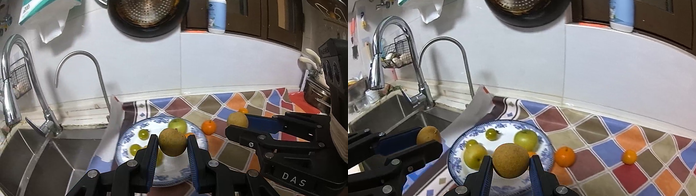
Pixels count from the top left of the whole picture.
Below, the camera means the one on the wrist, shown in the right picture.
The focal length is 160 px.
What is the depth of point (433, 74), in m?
0.63
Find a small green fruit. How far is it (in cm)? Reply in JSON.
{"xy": [492, 134], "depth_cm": 36.3}
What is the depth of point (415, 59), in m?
0.48
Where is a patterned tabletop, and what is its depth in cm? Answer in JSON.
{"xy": [625, 146], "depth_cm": 30.6}
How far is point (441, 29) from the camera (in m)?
0.47
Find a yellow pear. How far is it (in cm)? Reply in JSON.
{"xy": [474, 155], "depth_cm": 27.9}
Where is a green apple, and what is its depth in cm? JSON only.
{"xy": [526, 139], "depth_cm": 30.6}
